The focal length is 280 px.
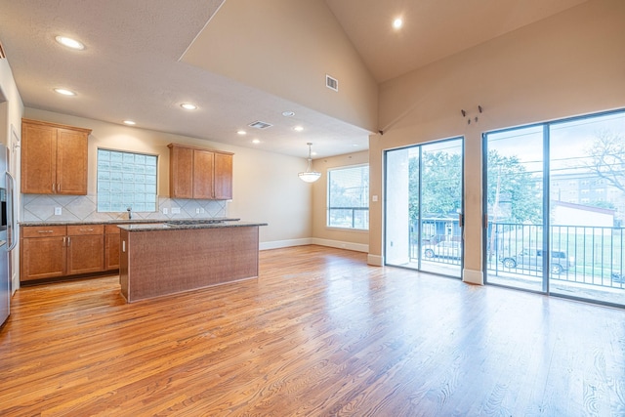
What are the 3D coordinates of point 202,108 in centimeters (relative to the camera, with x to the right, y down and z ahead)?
(-175, -159, 441)

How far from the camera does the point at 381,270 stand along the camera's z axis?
5.30m

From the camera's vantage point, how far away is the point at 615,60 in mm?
3326

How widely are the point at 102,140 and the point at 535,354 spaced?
679 centimetres

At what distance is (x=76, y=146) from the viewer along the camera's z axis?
4.54m

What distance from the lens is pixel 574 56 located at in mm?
3594

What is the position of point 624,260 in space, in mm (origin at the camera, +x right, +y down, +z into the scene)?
(3932, 652, 3490)

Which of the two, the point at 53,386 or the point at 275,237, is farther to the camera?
the point at 275,237

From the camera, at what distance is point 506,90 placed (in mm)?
4133

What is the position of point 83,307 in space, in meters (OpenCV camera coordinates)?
(-2.67, 1.15, 3.23)

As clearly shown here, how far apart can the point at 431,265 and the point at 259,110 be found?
426 cm

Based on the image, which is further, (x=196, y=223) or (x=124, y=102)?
(x=196, y=223)

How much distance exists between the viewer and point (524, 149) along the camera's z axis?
13.4 ft

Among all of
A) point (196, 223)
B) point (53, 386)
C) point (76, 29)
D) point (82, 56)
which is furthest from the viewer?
point (196, 223)

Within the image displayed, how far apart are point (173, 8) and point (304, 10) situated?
2.70 m

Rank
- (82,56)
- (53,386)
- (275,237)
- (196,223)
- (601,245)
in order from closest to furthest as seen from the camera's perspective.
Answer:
(53,386)
(82,56)
(601,245)
(196,223)
(275,237)

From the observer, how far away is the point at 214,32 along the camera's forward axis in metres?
3.23

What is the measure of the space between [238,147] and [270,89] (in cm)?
357

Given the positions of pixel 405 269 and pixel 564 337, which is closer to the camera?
pixel 564 337

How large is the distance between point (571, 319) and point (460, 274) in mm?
1733

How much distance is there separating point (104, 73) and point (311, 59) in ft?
9.14

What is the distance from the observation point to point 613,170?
3.44 m

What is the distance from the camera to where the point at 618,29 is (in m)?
3.30
